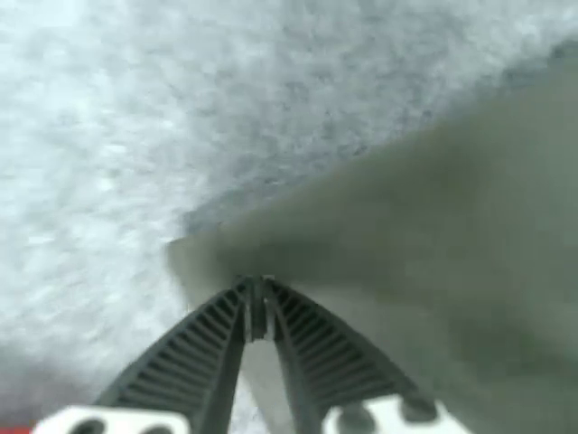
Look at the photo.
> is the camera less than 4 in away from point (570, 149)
nope
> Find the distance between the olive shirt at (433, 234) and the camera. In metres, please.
It's 0.126 m away.
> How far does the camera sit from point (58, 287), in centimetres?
About 15.3 cm from the camera.
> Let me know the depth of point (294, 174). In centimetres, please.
That's 13.6 cm.
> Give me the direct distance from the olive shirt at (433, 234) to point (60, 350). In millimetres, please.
Best guess: 145 mm.
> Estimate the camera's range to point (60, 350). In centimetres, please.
The camera is 15.8 cm from point (60, 350).
